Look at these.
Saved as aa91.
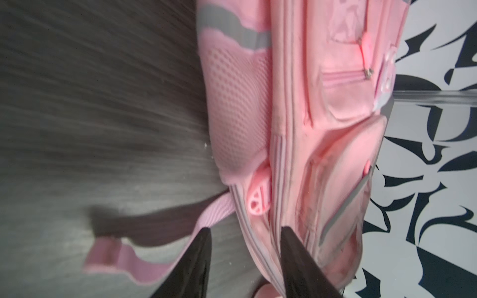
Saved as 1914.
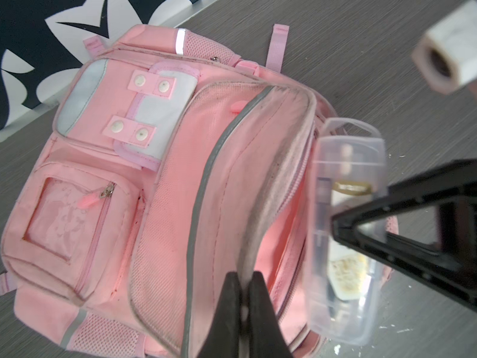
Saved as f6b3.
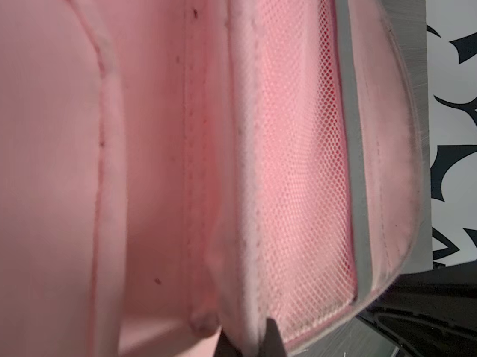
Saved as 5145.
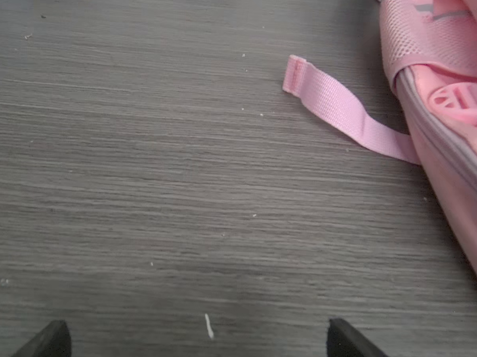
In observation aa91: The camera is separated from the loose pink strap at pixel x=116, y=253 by 0.107 m.
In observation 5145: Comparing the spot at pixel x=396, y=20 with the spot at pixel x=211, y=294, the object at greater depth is the spot at pixel x=396, y=20.
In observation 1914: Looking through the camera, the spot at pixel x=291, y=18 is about 0.341 m away.
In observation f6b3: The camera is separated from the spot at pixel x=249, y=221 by 0.077 m.
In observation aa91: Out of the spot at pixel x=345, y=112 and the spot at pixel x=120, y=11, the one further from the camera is the spot at pixel x=345, y=112.
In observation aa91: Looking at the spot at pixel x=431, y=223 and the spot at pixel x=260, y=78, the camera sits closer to the spot at pixel x=260, y=78.
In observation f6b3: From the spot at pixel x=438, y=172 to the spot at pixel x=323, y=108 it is 0.623 m.
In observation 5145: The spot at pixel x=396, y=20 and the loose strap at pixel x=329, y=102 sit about 0.093 m from each other.
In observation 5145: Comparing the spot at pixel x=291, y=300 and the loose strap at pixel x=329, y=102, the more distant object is the loose strap at pixel x=329, y=102.
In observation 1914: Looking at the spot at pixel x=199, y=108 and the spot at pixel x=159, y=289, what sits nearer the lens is the spot at pixel x=159, y=289.
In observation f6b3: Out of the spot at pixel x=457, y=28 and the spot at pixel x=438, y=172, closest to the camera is the spot at pixel x=457, y=28.
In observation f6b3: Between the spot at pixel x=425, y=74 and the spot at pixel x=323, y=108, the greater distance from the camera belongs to the spot at pixel x=425, y=74.
